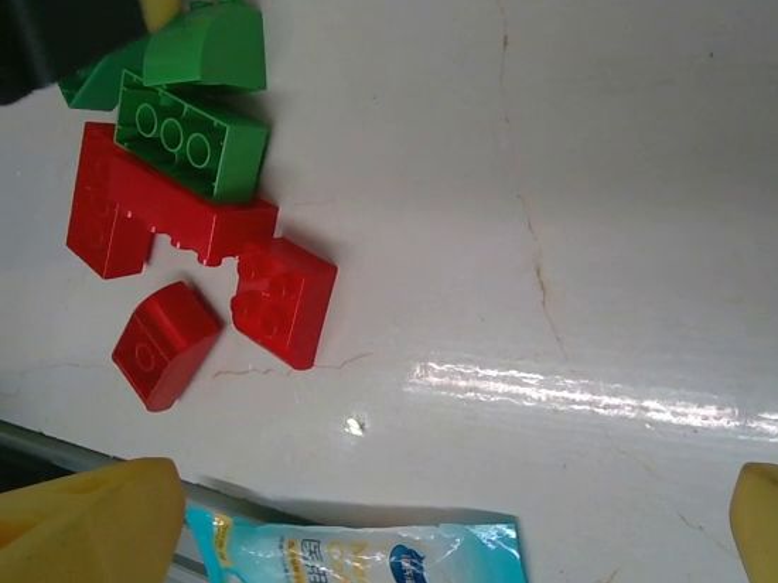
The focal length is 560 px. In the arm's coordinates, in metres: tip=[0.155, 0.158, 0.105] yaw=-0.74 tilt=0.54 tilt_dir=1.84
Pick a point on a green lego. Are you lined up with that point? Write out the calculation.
Green lego: pixel (92, 88)
Spot straight below the gripper: (592, 347)
Offset right in the picture ≈ -0.208 m
Offset up in the picture ≈ 0.091 m
Picture right, in the arm's axes = (cos(yaw), sin(yaw)) = (cos(-0.74), sin(-0.74)) = (0.738, -0.674)
Picture up, in the arm's axes = (-sin(yaw), cos(yaw)) = (0.674, 0.738)
Move = offset right * picture right + offset up * picture up = -0.208 * (0.738, -0.674) + 0.091 * (0.674, 0.738) = (-0.092, 0.207) m
Target = tip + move = (0.155, 0.158) + (-0.092, 0.207) = (0.063, 0.365) m
Distance to move = sqrt((-0.092)^2 + 0.207^2) = 0.227 m
Lined up (within 0.02 m)? 0.227 >= 0.02, so no
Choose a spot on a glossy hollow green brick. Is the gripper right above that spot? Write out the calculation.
Glossy hollow green brick: pixel (205, 145)
Spot straight below the gripper: (592, 347)
Offset right in the picture ≈ -0.148 m
Offset up in the picture ≈ 0.066 m
Picture right, in the arm's axes = (cos(yaw), sin(yaw)) = (cos(-0.74), sin(-0.74)) = (0.738, -0.674)
Picture up, in the arm's axes = (-sin(yaw), cos(yaw)) = (0.674, 0.738)
Move = offset right * picture right + offset up * picture up = -0.148 * (0.738, -0.674) + 0.066 * (0.674, 0.738) = (-0.065, 0.148) m
Target = tip + move = (0.155, 0.158) + (-0.065, 0.148) = (0.090, 0.306) m
Distance to move = sqrt((-0.065)^2 + 0.148^2) = 0.162 m
Lined up (within 0.02 m)? 0.162 >= 0.02, so no
